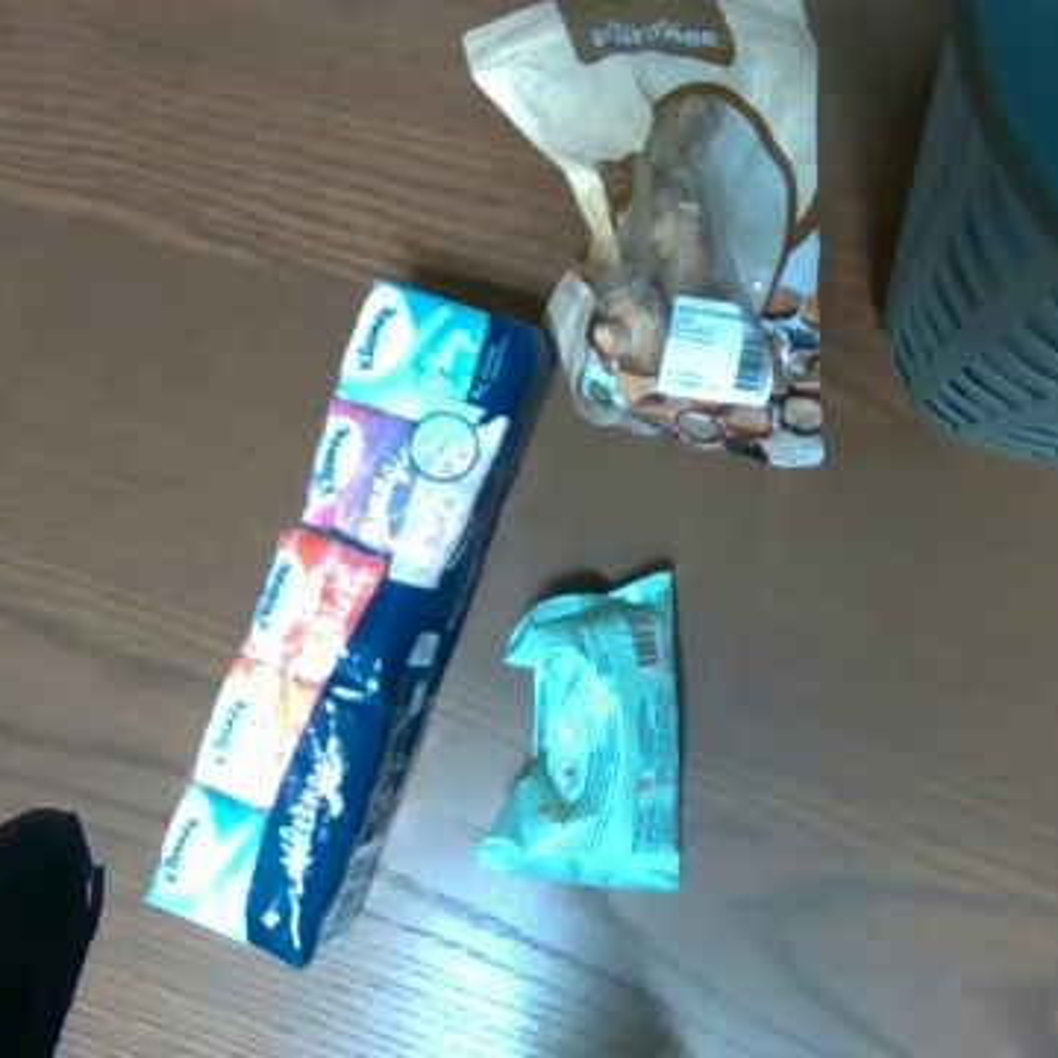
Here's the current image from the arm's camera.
Prompt: Taking image rows numbered from the bottom, is the row of the long blue multipack at pixel <333, 674> minus the row of the small teal packet at pixel <586, 833> negative or positive?
1) positive
2) negative
Response: 1

Prompt: In a horizontally flipped copy of this photo, which side would the long blue multipack at pixel <333, 674> be on compared with the crinkled pale wrapper at pixel <580, 107>, left or right?
1) right
2) left
Response: 1

Prompt: After a 90-degree clockwise rotation of the image, is the long blue multipack at pixel <333, 674> positioned above or below the crinkled pale wrapper at pixel <580, 107>?
1) above
2) below
Response: 1

Prompt: A curtain is lowered over the photo from its top edge. Which of the long blue multipack at pixel <333, 674> or the small teal packet at pixel <586, 833> gets covered first?
1) the small teal packet
2) the long blue multipack
Response: 2

